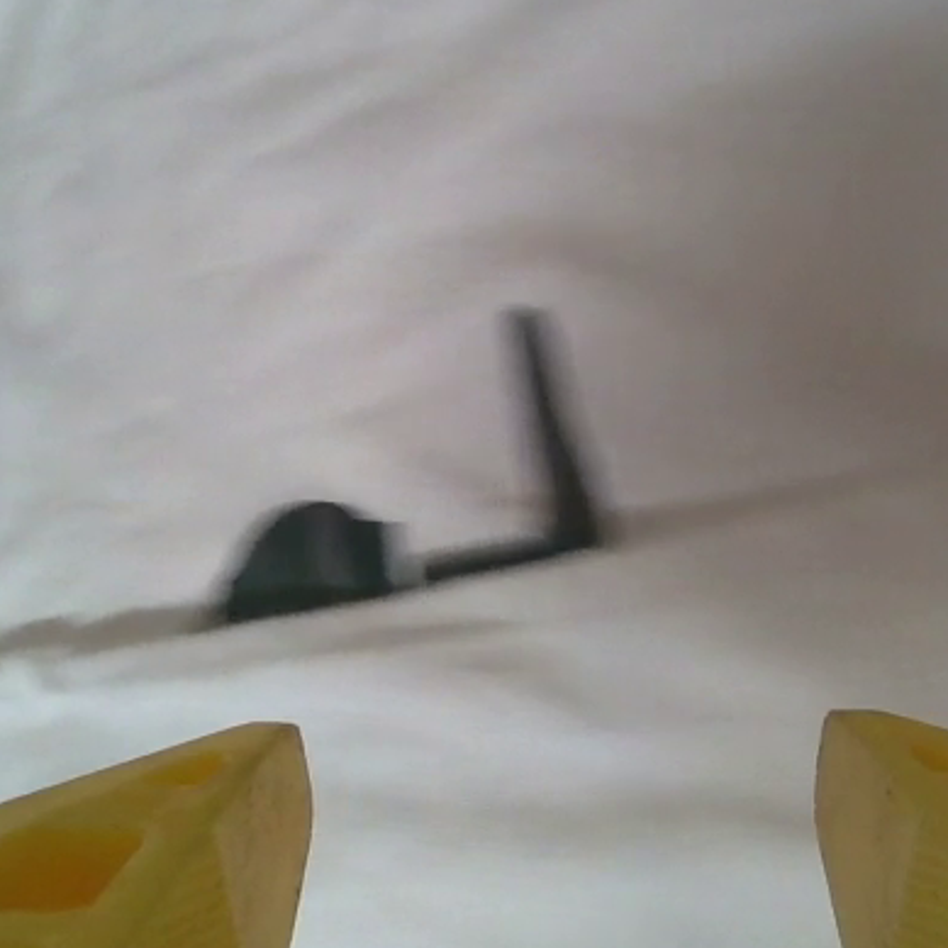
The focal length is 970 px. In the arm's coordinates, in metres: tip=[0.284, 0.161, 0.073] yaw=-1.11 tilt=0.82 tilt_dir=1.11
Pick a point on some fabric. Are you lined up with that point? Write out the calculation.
Fabric: pixel (888, 149)
Going straight down, the gripper lands at: (776, 698)
Error right in the image ≈ 0.021 m
Error up in the image ≈ 0.079 m
Image right, in the arm's axes = (cos(yaw), sin(yaw)) = (cos(-1.11), sin(-1.11)) = (0.445, -0.896)
Image up, in the arm's axes = (-sin(yaw), cos(yaw)) = (0.896, 0.445)
Move = error right * image right + error up * image up = 0.021 * (0.445, -0.896) + 0.079 * (0.896, 0.445) = (0.080, 0.016) m
New position = tip + move = (0.284, 0.161) + (0.080, 0.016) = (0.364, 0.177) m
Distance to move = sqrt(0.080^2 + 0.016^2) = 0.082 m
Lined up (within 0.02 m)? 0.082 >= 0.02, so no
